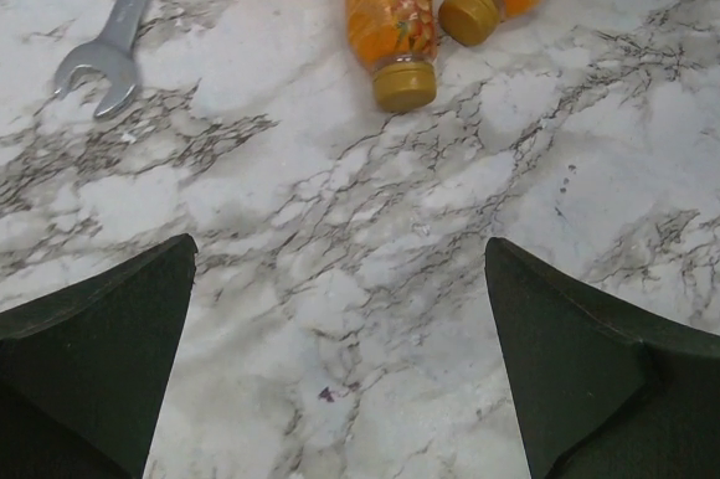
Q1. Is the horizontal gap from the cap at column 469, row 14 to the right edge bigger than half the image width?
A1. no

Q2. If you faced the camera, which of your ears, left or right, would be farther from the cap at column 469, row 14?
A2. right

